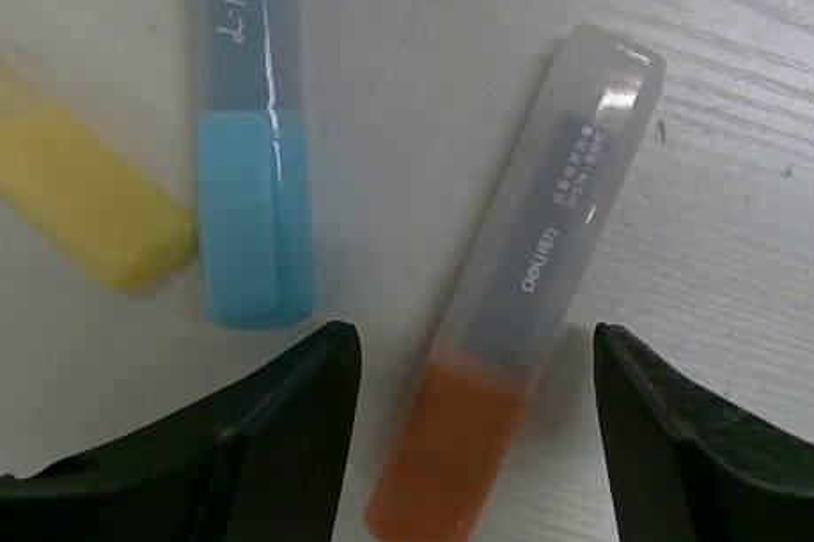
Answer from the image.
Input: To grab the blue highlighter at x=254, y=206, should the gripper head right or left in the camera's view?
Output: left
Input: If I flick the blue highlighter at x=254, y=206 sideways toward whichever left-or-right border of the image is farthest, does it go left or right?
Output: right
